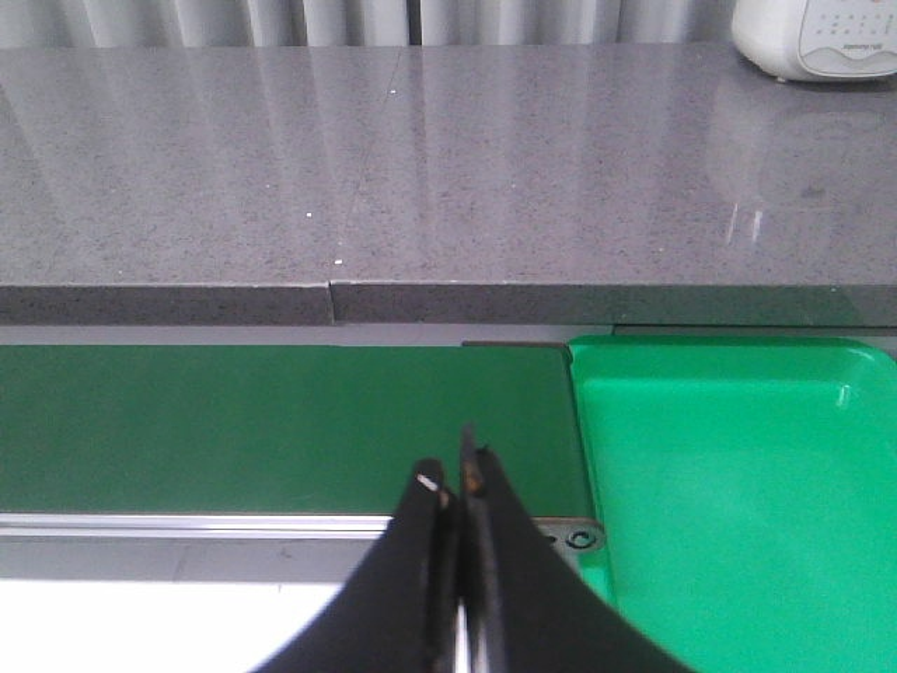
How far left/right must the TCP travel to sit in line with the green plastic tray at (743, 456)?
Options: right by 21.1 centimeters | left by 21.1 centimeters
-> right by 21.1 centimeters
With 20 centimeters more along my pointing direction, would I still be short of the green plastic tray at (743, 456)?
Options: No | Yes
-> Yes
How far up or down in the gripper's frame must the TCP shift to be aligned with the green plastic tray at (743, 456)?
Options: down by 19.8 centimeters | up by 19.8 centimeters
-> down by 19.8 centimeters
